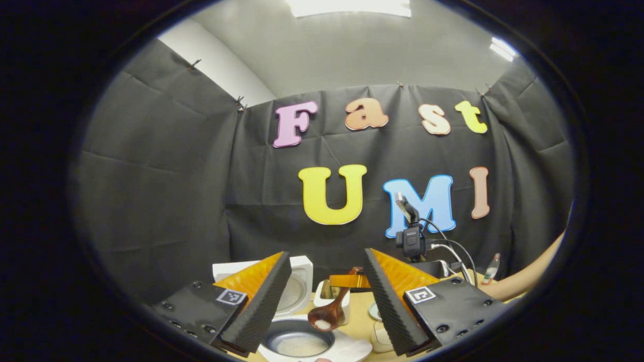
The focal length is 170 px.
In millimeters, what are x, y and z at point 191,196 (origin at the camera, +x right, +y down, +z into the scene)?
(-690, 92, 682)

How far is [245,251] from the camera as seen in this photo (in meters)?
0.841

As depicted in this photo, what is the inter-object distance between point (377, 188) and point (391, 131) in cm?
33.9

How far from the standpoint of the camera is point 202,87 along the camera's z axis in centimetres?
71.4

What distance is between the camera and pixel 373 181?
74.0cm

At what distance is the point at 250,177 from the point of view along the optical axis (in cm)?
89.7

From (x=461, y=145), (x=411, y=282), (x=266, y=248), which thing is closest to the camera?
(x=411, y=282)

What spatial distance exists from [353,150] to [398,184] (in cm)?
28.5

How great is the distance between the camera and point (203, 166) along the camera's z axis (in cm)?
78.6

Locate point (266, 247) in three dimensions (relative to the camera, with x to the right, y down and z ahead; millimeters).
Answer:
(-308, 414, 813)

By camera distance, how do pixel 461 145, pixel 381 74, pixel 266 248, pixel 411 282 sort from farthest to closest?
pixel 381 74 → pixel 266 248 → pixel 461 145 → pixel 411 282

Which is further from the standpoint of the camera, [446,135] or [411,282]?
[446,135]

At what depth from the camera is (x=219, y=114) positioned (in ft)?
2.983

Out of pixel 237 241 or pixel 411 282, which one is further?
pixel 237 241

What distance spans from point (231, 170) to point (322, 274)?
0.866m

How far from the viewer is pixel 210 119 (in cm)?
83.4

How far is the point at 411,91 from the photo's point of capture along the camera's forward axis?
751mm

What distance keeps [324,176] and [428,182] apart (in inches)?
19.48

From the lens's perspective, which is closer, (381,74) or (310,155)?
(310,155)

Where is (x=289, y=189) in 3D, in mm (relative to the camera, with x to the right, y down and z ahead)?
(-163, 46, 827)

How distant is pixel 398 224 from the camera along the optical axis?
0.643 meters

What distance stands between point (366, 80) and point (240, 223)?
6.714 feet

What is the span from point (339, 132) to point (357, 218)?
49.7 cm
